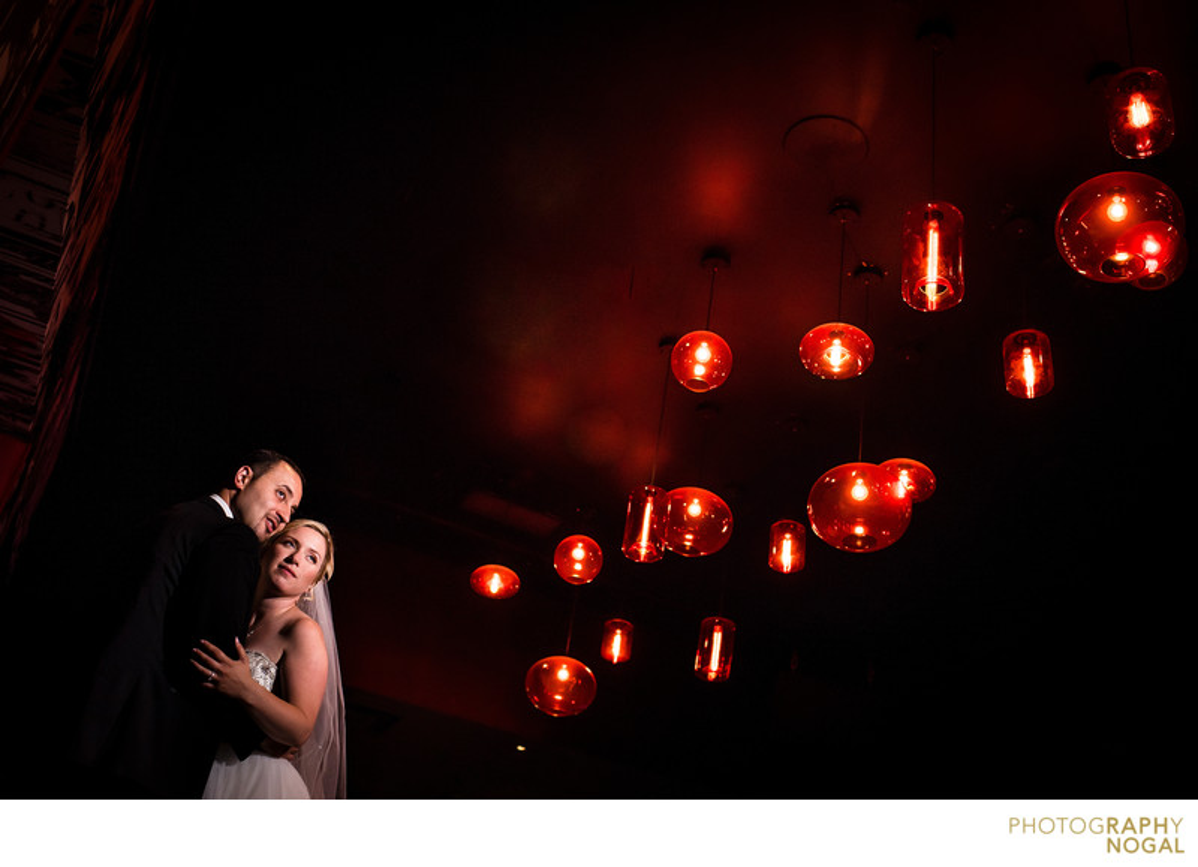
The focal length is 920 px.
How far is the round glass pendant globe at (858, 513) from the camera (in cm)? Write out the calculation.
Edge pixels: (807, 507), (911, 507)
Actual size: about 29.6 cm
Size in the image = 911 - 807 = 104 px
Distance from the camera = focal length * actual size / size in the image = 920 * 29.6 / 104 = 261.8 cm
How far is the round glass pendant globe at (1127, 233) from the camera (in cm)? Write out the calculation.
Edge pixels: (1054, 225), (1184, 225)
Actual size: about 28.8 cm
Size in the image = 1184 - 1054 = 130 px
Distance from the camera = focal length * actual size / size in the image = 920 * 28.8 / 130 = 203.8 cm
